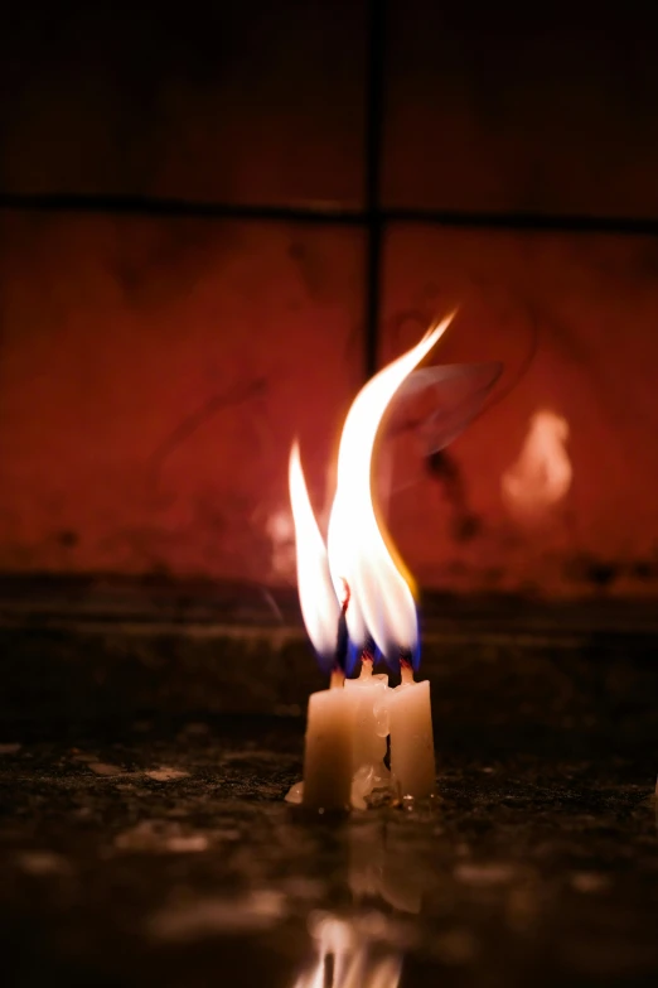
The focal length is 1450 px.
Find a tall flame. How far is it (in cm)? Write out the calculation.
Location: (356, 530)
Edge pixels: (325, 654), (426, 333)
Size in the image = sqrt((426 - 325)^2 + (654 - 333)^2) = 337 px
Physical size ≈ 9.9 cm
Distance = focal length * physical size / size in the image = 1450 * 9.9 / 337 = 42.6 cm
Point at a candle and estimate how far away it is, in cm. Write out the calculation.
Location: (367, 732)
Edge pixels: (364, 808), (367, 652)
Size in the image = sqrt((367 - 364)^2 + (808 - 652)^2) = 156 px
Physical size ≈ 4.3 cm
Distance = focal length * physical size / size in the image = 1450 * 4.3 / 156 = 40.0 cm
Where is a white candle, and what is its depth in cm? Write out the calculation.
Location: (328, 748)
Edge pixels: (323, 811), (334, 673)
Size in the image = sqrt((334 - 323)^2 + (811 - 673)^2) = 138 px
Physical size ≈ 3.8 cm
Distance = focal length * physical size / size in the image = 1450 * 3.8 / 138 = 39.9 cm
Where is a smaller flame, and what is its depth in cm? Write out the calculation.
Location: (311, 567)
Edge pixels: (294, 443), (327, 660)
Size in the image = sqrt((327 - 294)^2 + (660 - 443)^2) = 219 px
Physical size ≈ 6.5 cm
Distance = focal length * physical size / size in the image = 1450 * 6.5 / 219 = 43.0 cm
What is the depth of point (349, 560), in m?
0.422
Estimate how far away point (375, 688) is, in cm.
40.5
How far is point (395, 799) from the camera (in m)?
0.409
